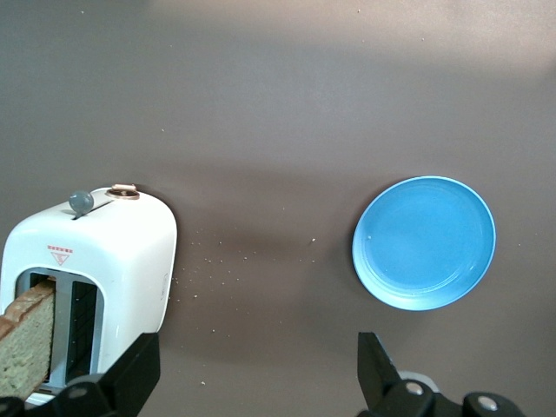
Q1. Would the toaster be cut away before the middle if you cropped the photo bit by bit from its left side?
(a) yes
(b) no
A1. (a) yes

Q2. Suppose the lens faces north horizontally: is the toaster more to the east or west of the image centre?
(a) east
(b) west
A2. (b) west

